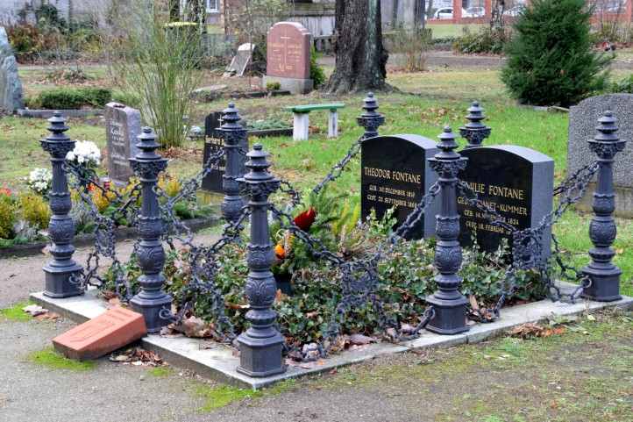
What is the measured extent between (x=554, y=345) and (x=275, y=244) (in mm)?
2153

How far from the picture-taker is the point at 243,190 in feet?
18.7

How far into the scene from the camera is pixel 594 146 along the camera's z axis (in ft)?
23.4

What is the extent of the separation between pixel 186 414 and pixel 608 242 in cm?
362

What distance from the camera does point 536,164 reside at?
7.39 m

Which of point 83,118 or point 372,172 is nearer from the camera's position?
point 372,172

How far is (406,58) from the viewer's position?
3294 centimetres

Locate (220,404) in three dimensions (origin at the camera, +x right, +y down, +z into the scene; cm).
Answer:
(-54, 108, 540)

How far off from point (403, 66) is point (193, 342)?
90.1 feet

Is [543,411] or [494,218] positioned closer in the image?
[543,411]

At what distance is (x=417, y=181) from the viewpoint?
826cm

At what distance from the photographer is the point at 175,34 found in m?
15.9

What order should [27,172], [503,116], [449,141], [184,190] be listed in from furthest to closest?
[503,116] > [27,172] > [184,190] > [449,141]

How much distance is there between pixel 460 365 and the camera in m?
6.02

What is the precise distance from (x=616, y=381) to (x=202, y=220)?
5994 mm

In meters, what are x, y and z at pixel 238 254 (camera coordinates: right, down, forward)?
(-0.62, 0.35, 7.62)

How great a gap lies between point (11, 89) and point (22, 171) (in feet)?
23.1

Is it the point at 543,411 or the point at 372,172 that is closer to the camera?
the point at 543,411

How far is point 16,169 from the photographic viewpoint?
14.2m

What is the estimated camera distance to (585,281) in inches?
288

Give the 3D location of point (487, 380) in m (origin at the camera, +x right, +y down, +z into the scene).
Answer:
(1.02, 1.01, 5.75)

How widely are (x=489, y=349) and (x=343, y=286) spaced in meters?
1.04

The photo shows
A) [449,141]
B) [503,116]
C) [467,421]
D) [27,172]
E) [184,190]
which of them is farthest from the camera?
[503,116]
